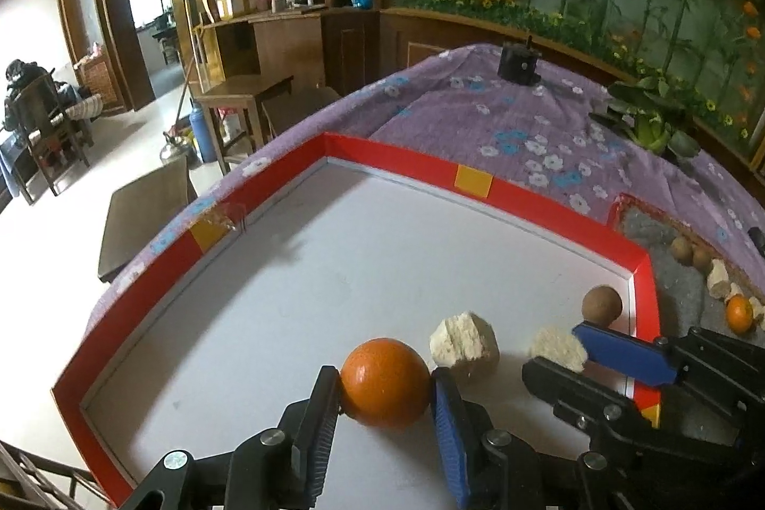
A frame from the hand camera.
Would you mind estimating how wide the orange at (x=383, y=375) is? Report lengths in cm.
3 cm.
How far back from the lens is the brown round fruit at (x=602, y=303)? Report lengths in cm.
15 cm.
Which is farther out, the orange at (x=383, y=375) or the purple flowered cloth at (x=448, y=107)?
The purple flowered cloth.
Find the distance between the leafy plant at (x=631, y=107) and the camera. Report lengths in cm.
28 cm.
